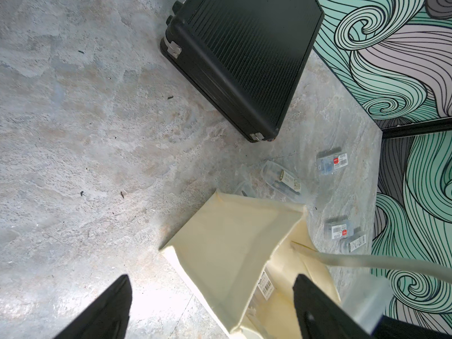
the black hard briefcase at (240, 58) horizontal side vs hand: right
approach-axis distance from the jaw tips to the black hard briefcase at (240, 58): 24.7 centimetres
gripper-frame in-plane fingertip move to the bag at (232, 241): right 2.2 centimetres; down 6.6 centimetres
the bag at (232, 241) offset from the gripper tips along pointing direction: 9.0 centimetres
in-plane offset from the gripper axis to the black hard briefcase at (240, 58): right 4.1 centimetres; up 10.2 centimetres
